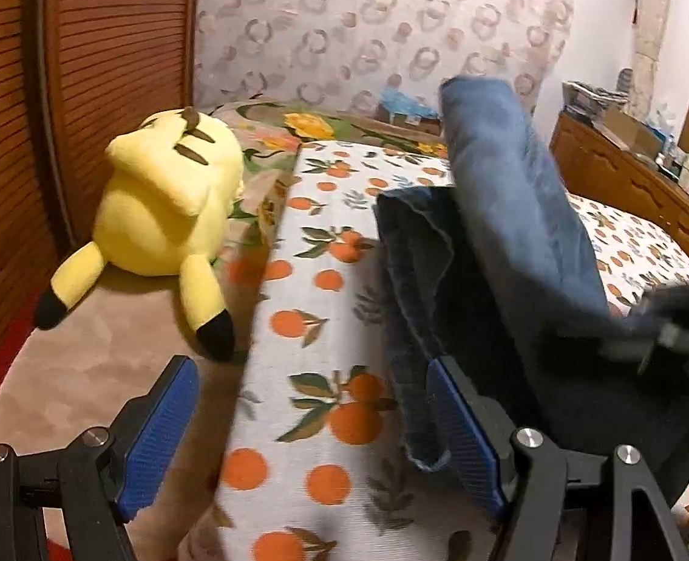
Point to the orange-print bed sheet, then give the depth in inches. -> (315, 407), 6.8 inches
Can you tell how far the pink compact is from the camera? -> Not in view.
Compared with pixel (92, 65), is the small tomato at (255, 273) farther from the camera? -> Not in the image.
